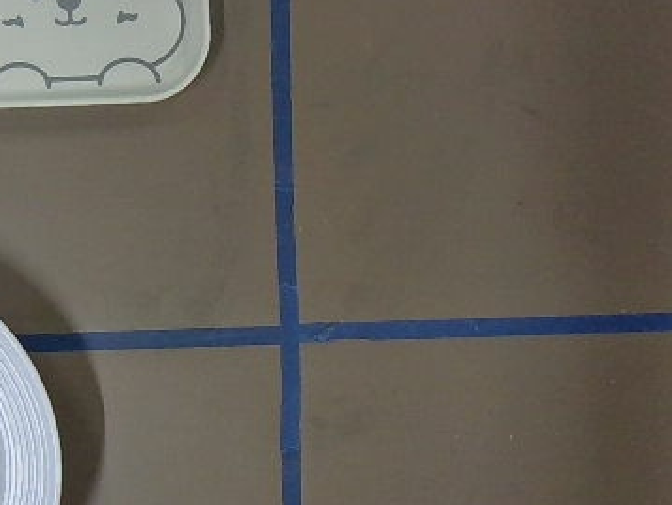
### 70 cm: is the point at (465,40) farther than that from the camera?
Nope.

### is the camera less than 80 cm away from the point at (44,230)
Yep.

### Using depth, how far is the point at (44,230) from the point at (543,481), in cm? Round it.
Looks like 30 cm.

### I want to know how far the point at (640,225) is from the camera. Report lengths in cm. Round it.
The camera is 48 cm from the point at (640,225).

